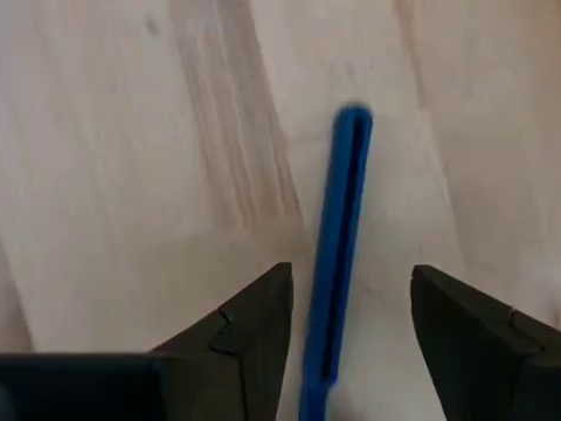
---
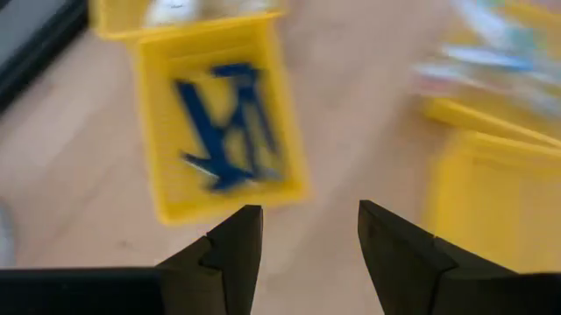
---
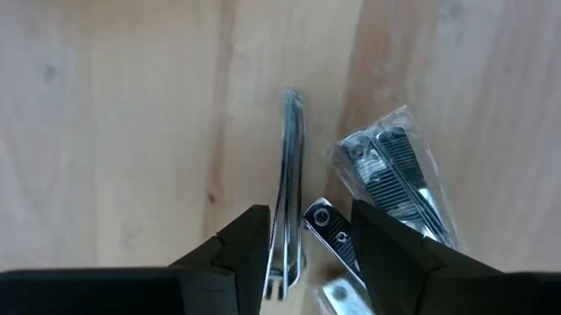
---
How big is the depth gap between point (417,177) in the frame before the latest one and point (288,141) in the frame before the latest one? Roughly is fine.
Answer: About 5 centimeters.
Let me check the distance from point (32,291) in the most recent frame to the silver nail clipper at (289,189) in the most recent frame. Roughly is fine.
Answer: About 8 centimeters.
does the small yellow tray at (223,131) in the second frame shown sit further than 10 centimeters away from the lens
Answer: Yes.
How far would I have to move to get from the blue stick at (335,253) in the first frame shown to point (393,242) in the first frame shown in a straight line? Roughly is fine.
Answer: About 2 centimeters.
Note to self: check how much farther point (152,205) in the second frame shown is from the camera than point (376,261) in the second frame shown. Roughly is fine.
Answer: About 17 centimeters.
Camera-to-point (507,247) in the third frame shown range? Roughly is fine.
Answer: About 11 centimeters.
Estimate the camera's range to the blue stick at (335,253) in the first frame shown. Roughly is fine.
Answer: About 12 centimeters.
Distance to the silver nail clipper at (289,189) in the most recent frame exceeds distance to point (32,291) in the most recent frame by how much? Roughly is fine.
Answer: About 7 centimeters.
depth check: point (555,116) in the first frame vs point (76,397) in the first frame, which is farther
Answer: Point (555,116) in the first frame.
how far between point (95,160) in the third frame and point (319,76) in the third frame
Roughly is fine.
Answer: About 9 centimeters.
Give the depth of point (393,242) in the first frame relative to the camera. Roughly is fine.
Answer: About 12 centimeters.
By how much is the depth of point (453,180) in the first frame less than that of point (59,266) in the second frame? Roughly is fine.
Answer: 13 centimeters.
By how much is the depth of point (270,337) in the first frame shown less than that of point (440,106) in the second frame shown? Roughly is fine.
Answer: 16 centimeters.
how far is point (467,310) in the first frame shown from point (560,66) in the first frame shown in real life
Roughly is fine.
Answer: About 9 centimeters.
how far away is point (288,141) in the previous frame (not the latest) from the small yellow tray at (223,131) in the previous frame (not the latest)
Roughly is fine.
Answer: About 7 centimeters.
